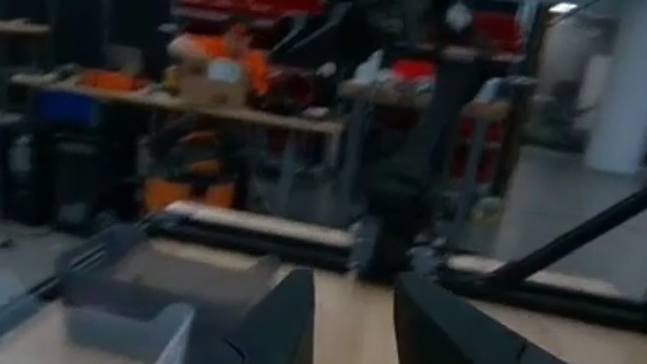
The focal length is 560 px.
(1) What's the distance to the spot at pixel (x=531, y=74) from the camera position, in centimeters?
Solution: 379.5 cm.
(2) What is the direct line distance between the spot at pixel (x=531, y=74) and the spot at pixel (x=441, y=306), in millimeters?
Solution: 4023 mm.
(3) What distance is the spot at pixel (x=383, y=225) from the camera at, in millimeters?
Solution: 775 mm.
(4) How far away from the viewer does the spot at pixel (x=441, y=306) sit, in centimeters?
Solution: 8.7 cm.
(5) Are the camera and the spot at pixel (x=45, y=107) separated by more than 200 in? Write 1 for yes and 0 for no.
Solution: 0
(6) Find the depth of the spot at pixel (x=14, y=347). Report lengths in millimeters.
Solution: 500 mm.
